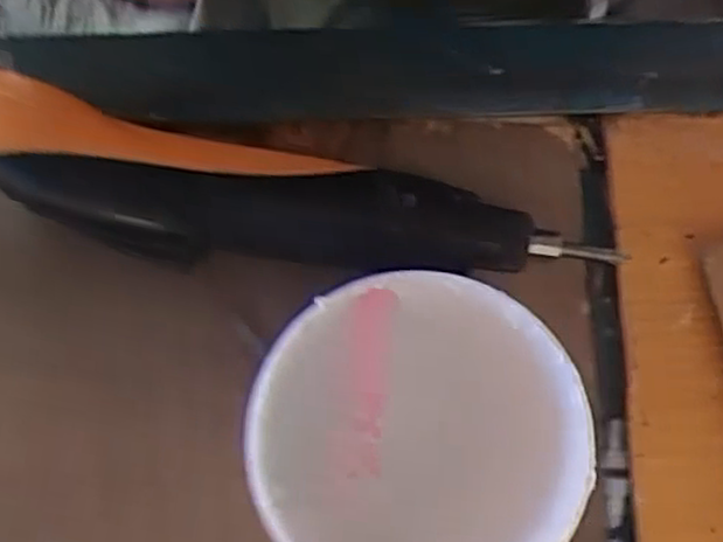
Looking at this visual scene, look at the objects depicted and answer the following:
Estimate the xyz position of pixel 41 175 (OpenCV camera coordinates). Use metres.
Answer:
(-0.117, -0.035, 0.312)

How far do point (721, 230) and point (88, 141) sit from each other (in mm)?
253

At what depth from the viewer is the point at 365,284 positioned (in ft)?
0.78

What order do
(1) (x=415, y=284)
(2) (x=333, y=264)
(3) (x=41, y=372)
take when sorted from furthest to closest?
(3) (x=41, y=372) > (2) (x=333, y=264) > (1) (x=415, y=284)

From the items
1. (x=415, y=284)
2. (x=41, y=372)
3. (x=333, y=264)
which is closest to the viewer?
(x=415, y=284)

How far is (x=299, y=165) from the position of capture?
0.32 m

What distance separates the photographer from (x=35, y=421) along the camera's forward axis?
338mm

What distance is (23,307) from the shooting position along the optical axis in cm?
35.6

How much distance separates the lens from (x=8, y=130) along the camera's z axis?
0.31m

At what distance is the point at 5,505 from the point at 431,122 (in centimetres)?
22.5

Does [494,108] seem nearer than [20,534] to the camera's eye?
No

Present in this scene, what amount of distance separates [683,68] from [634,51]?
0.072ft

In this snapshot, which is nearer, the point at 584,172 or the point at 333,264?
the point at 333,264

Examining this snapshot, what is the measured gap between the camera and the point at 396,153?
355 millimetres

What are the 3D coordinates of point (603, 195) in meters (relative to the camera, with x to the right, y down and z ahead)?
(0.104, -0.032, 0.360)

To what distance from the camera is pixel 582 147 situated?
364 mm

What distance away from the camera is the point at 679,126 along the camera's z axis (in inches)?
13.98

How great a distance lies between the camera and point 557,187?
0.36 meters

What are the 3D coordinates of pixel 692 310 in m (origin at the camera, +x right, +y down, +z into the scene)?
(0.136, 0.016, 0.344)

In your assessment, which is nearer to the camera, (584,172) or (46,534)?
(46,534)

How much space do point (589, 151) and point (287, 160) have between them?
0.13 meters

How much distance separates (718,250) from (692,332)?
35mm

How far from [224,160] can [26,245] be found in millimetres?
108
